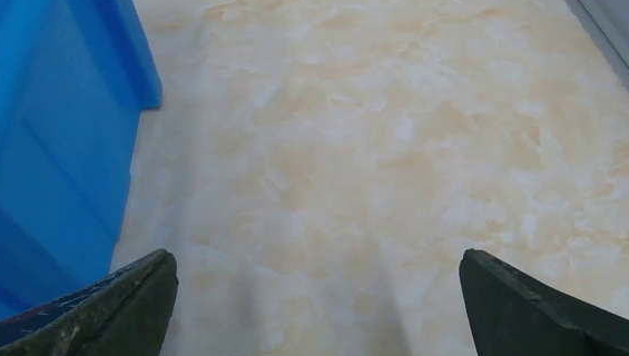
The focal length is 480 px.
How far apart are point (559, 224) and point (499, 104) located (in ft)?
0.264

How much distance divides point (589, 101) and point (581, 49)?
0.046 m

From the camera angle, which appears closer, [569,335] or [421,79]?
[569,335]

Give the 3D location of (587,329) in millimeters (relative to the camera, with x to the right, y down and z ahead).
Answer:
(48, 27, 82)

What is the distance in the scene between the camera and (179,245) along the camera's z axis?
9.01 inches

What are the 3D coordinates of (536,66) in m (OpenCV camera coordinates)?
(0.137, -0.069, 0.294)

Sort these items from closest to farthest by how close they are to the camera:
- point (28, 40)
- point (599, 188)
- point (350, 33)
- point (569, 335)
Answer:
point (569, 335), point (28, 40), point (599, 188), point (350, 33)

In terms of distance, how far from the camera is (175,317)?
21.0 centimetres

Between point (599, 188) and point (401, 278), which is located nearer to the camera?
point (401, 278)

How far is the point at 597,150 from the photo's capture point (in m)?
0.257

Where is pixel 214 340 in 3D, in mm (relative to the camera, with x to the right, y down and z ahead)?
(-42, 69, 204)

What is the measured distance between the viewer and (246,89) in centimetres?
28.4

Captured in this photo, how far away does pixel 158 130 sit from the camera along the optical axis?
267 mm

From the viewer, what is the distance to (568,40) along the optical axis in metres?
0.307

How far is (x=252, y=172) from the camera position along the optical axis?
0.251 metres

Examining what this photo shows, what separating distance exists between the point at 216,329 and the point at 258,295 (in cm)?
2.3

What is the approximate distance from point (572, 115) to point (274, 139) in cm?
17.1

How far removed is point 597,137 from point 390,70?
0.406 ft

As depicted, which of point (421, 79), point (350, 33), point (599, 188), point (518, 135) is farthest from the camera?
point (350, 33)

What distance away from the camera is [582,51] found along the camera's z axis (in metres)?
0.301

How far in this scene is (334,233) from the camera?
0.231 meters

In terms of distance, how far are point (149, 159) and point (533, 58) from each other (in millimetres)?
237

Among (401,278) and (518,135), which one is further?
(518,135)
